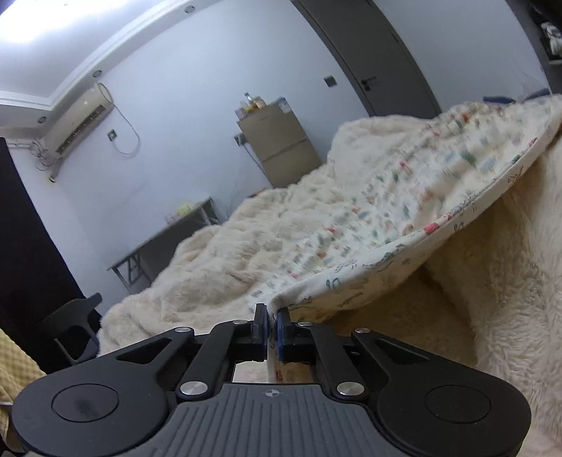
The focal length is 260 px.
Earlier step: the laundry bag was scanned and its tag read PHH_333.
Camera distance of the small fridge at (281, 144)? No need to be exact. 1644 millimetres
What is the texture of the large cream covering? Soft and fluffy
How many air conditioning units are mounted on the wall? There is one air conditioning unit on the wall.
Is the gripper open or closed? The gripper is closed.
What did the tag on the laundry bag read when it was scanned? The laundry bag's tag read PHH_333.
